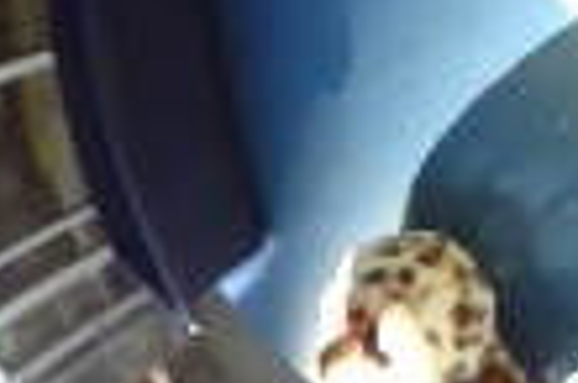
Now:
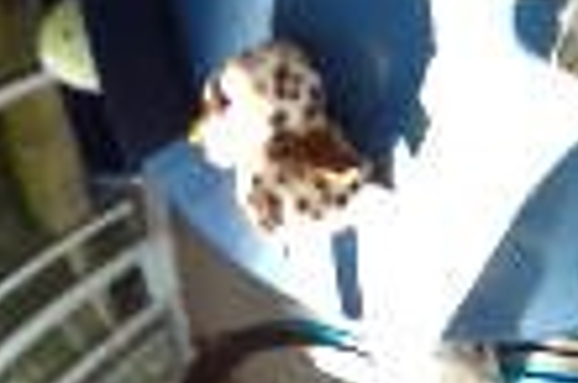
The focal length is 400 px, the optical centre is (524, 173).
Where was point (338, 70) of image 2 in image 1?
[516, 284]
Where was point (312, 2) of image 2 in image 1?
[494, 196]
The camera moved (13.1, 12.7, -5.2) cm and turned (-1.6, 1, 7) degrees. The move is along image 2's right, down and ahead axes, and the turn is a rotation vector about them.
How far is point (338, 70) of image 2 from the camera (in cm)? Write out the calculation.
In image 1: (516, 284)
Lens distortion: too large to triangulate
Depth ≈ 26.5 cm
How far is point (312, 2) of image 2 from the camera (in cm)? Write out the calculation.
In image 1: (494, 196)
Lens distortion: too large to triangulate
Depth ≈ 24.6 cm
